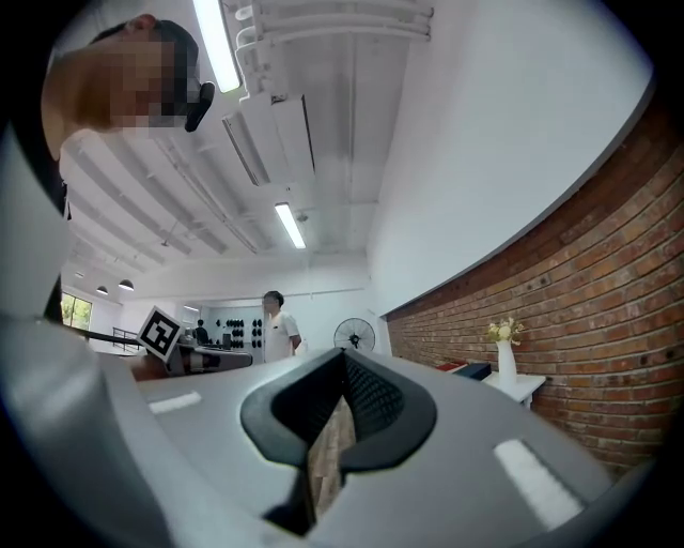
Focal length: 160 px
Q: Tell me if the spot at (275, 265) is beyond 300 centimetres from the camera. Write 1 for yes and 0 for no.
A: 1
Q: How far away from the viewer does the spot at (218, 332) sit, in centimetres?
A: About 351.5 centimetres.
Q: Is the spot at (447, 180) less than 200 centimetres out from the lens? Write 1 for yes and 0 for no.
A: 1
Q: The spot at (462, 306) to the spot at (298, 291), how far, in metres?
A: About 3.345 metres.
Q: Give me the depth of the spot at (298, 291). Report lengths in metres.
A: About 3.727 metres.
